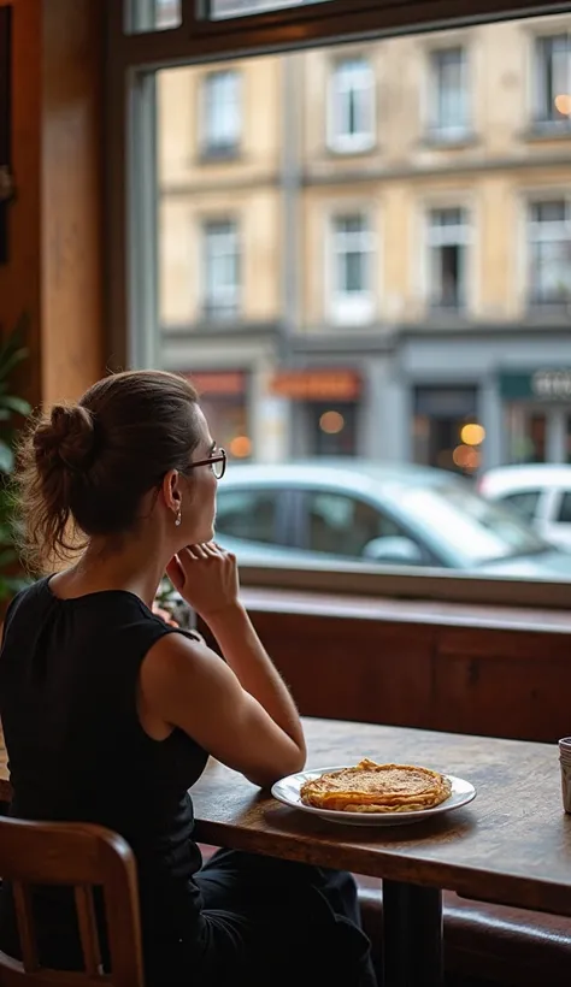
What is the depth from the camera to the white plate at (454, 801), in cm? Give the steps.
Edges: (270, 788), (467, 804)
Real span across the view ~ 27.6 cm
Apparent span = sqrt((467 - 270)**2 + (804 - 788)**2) = 198 px
Focal length ~ 1290 px
Distance = focal length * real span / apparent span = 1290 * 27.6 / 198 = 179.8 cm
